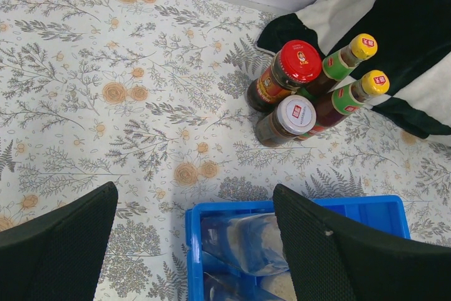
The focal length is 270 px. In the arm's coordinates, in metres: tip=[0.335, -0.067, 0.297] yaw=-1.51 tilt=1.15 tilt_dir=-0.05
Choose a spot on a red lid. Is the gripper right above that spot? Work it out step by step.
Red lid: pixel (300, 63)
Spot straight below the gripper: (154, 212)
Error right in the picture ~ 0.186 m
Error up in the picture ~ 0.205 m
Picture right, in the arm's axes = (cos(yaw), sin(yaw)) = (cos(-1.51), sin(-1.51)) = (0.061, -0.998)
Picture up, in the arm's axes = (-sin(yaw), cos(yaw)) = (0.998, 0.061)
Move = error right * picture right + error up * picture up = 0.186 * (0.061, -0.998) + 0.205 * (0.998, 0.061) = (0.216, -0.173) m
New position = tip + move = (0.335, -0.067) + (0.216, -0.173) = (0.551, -0.240) m
Length of the move = sqrt(0.216**2 + (-0.173)**2) = 0.277 m
Lined up (within 0.02 m)? 0.277 >= 0.02, so no
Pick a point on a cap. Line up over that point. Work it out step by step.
Cap: pixel (363, 44)
Spot straight below the gripper: (154, 212)
Error right in the picture ~ 0.242 m
Error up in the picture ~ 0.207 m
Picture right, in the arm's axes = (cos(yaw), sin(yaw)) = (cos(-1.51), sin(-1.51)) = (0.061, -0.998)
Picture up, in the arm's axes = (-sin(yaw), cos(yaw)) = (0.998, 0.061)
Move = error right * picture right + error up * picture up = 0.242 * (0.061, -0.998) + 0.207 * (0.998, 0.061) = (0.221, -0.229) m
New position = tip + move = (0.335, -0.067) + (0.221, -0.229) = (0.556, -0.296) m
Length of the move = sqrt(0.221**2 + (-0.229)**2) = 0.318 m
Lined up to begin with (within 0.02 m)? 0.318 >= 0.02, so no
